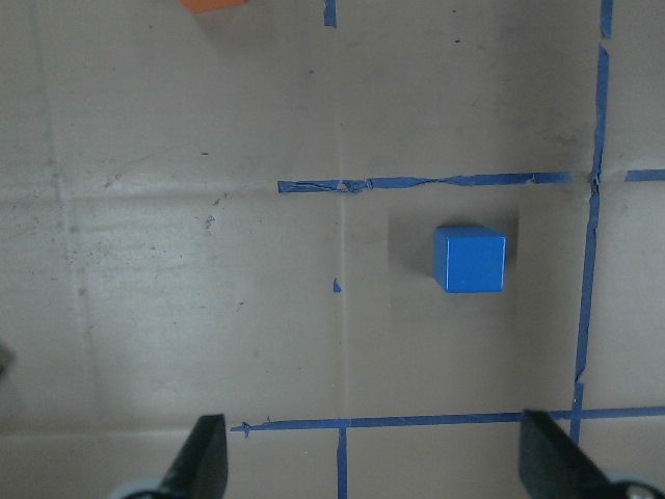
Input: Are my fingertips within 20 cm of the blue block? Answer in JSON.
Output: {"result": false}
